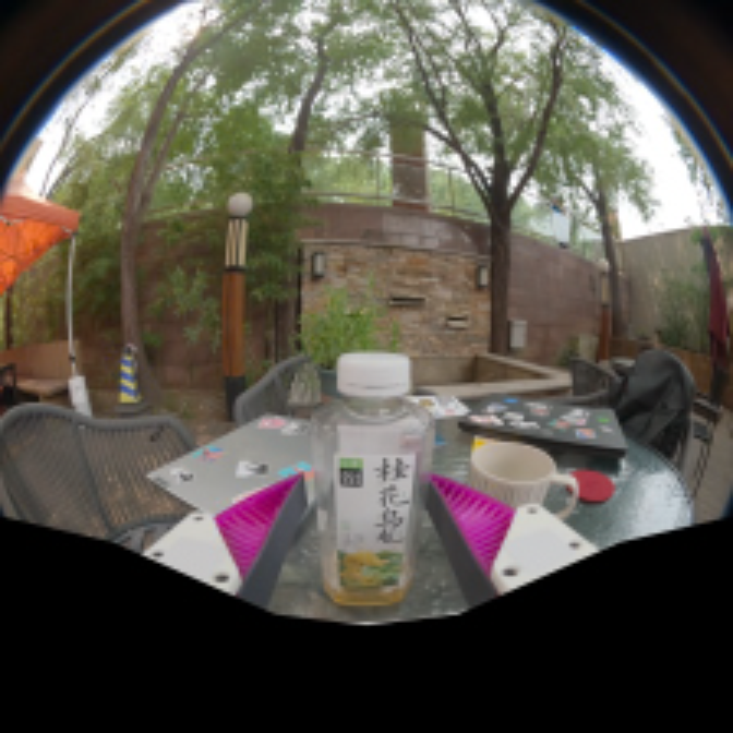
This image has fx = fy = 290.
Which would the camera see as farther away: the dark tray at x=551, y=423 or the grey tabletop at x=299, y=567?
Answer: That would be the dark tray.
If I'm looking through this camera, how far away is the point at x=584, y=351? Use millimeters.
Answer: Roughly 4419 millimeters from the viewpoint.
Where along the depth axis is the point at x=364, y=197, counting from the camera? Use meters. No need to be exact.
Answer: Maybe 3.26 meters.
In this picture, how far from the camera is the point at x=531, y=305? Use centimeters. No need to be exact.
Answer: That's 405 centimeters.
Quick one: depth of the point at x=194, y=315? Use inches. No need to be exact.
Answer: Maybe 105 inches.
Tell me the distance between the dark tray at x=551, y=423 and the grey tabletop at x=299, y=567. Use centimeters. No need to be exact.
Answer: Straight line: 52 centimeters.
